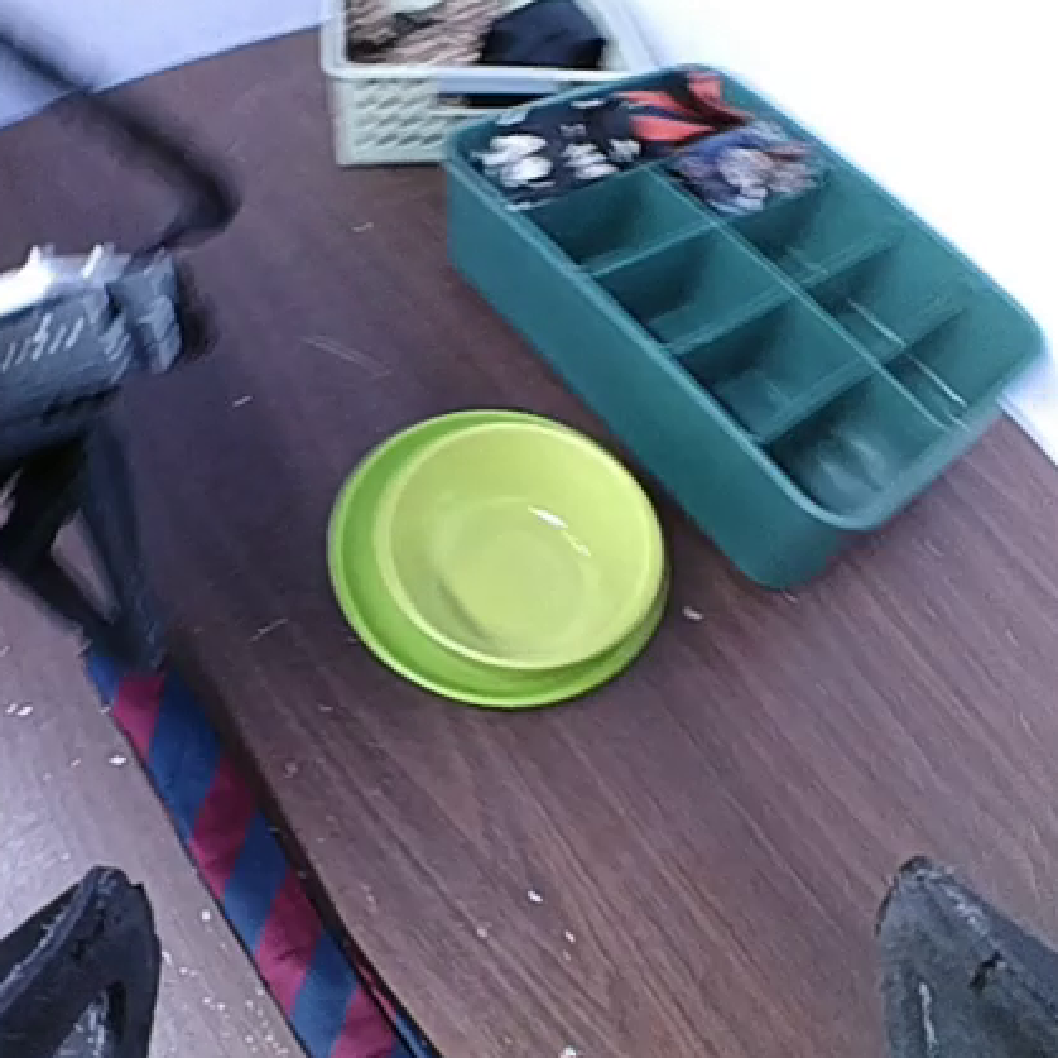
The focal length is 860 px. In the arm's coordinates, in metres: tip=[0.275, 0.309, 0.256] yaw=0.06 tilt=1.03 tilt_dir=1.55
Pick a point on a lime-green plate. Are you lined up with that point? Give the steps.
Lime-green plate: pixel (405, 650)
Where the gripper would land if it went straight down: (426, 974)
Error right in the image ≈ -0.013 m
Error up in the image ≈ 0.133 m
Image right, in the arm's axes = (cos(yaw), sin(yaw)) = (cos(0.06), sin(0.06)) = (0.998, 0.060)
Image up, in the arm's axes = (-sin(yaw), cos(yaw)) = (-0.060, 0.998)
Move = error right · image right + error up · image up = -0.013 · (0.998, 0.060) + 0.133 · (-0.060, 0.998) = (-0.021, 0.132) m
New position = tip + move = (0.275, 0.309) + (-0.021, 0.132) = (0.254, 0.441) m
Length of the move = √((-0.021)² + 0.132²) = 0.134 m
Lined up (within 0.02 m)? 0.134 ≥ 0.02, so no
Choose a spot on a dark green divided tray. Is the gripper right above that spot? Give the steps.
Dark green divided tray: pixel (799, 354)
Where the gripper would land if it went straight down: (426, 974)
Error right in the image ≈ 0.187 m
Error up in the image ≈ 0.297 m
Image right, in the arm's axes = (cos(yaw), sin(yaw)) = (cos(0.06), sin(0.06)) = (0.998, 0.060)
Image up, in the arm's axes = (-sin(yaw), cos(yaw)) = (-0.060, 0.998)
Move = error right · image right + error up · image up = 0.187 · (0.998, 0.060) + 0.297 · (-0.060, 0.998) = (0.169, 0.308) m
New position = tip + move = (0.275, 0.309) + (0.169, 0.308) = (0.444, 0.617) m
Length of the move = √(0.169² + 0.308²) = 0.351 m
Lined up (within 0.02 m)? 0.351 ≥ 0.02, so no
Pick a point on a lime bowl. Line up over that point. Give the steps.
Lime bowl: pixel (518, 539)
Where the gripper would land if it went straight down: (426, 974)
Error right in the image ≈ 0.035 m
Error up in the image ≈ 0.188 m
Image right, in the arm's axes = (cos(yaw), sin(yaw)) = (cos(0.06), sin(0.06)) = (0.998, 0.060)
Image up, in the arm's axes = (-sin(yaw), cos(yaw)) = (-0.060, 0.998)
Move = error right · image right + error up · image up = 0.035 · (0.998, 0.060) + 0.188 · (-0.060, 0.998) = (0.024, 0.190) m
New position = tip + move = (0.275, 0.309) + (0.024, 0.190) = (0.299, 0.499) m
Length of the move = √(0.024² + 0.190²) = 0.192 m
Lined up to begin with (within 0.02 m)? 0.192 ≥ 0.02, so no
